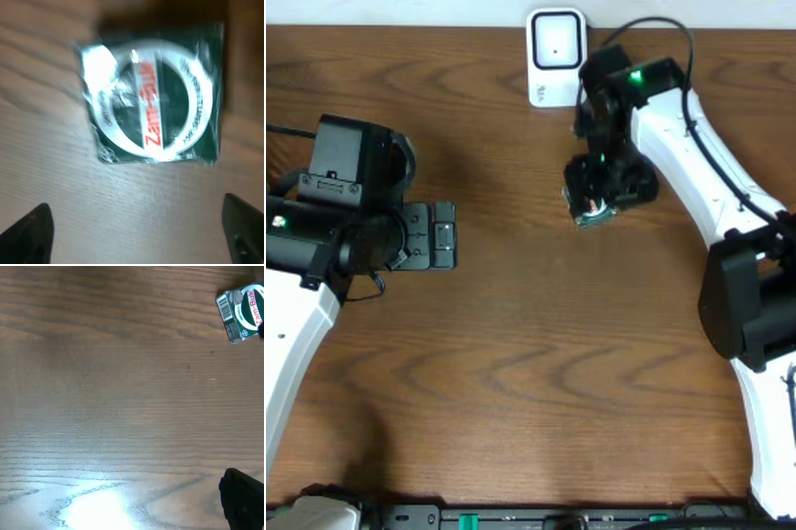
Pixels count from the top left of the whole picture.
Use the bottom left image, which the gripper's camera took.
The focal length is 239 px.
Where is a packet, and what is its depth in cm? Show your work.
Pixel: (245, 311)
Edges: (241, 287), (257, 333)
Size in the image = √((257 − 241)² + (333 − 287)²) = 49 px
Real size ≈ 5.9 cm
Distance from the camera = focal length × real size ÷ size in the image = 239 × 5.9 ÷ 49 = 28.8 cm
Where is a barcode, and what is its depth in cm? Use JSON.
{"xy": [225, 306], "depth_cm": 30.0}
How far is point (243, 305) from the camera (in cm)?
28.8
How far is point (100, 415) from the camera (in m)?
0.298
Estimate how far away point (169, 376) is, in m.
0.307
